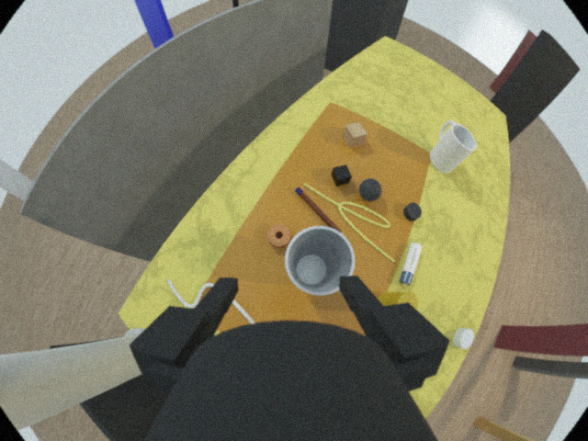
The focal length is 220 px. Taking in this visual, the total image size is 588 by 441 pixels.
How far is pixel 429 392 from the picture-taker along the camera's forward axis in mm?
251

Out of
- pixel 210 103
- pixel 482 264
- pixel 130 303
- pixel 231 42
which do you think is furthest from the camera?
pixel 210 103

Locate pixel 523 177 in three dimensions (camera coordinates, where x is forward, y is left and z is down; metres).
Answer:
(1.227, -2.251, -0.420)

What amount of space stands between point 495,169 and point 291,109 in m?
0.58

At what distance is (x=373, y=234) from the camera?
34.6 cm

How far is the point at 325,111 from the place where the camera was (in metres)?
0.43

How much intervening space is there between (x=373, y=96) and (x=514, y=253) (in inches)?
64.84

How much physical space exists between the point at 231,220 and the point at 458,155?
0.45 meters

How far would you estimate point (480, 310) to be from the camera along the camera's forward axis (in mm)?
297

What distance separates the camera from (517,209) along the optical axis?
1.12 m

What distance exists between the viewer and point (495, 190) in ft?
1.26

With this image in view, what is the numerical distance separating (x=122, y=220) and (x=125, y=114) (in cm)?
31.4

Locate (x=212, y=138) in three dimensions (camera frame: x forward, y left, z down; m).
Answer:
(0.662, 0.276, -0.279)

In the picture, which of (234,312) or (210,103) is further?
(210,103)

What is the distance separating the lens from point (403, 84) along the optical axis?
1.602 feet

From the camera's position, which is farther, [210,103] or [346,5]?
[346,5]

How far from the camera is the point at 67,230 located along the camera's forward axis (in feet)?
1.05
